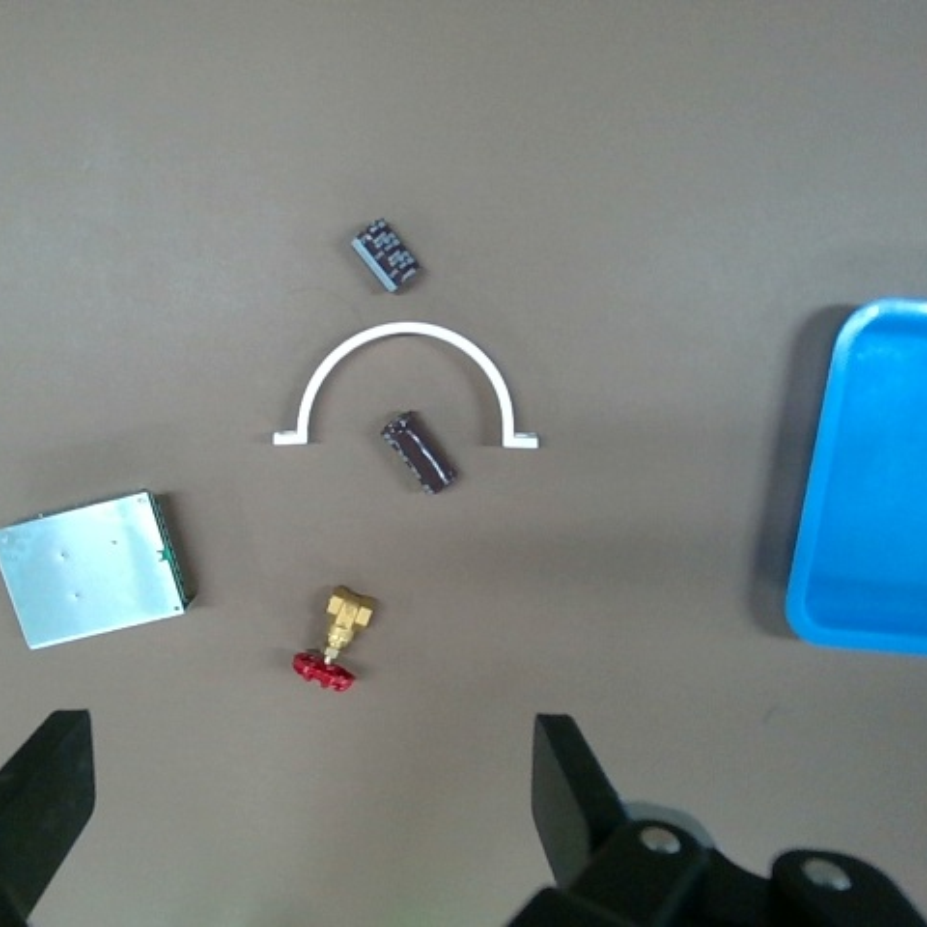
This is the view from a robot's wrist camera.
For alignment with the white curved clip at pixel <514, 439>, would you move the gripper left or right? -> right
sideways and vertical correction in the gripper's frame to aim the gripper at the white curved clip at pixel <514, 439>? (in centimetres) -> 12.5cm to the right / 5.1cm up
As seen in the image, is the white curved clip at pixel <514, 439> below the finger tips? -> no
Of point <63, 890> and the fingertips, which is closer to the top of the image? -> the fingertips
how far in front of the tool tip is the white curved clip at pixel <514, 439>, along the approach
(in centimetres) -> about 39.8cm
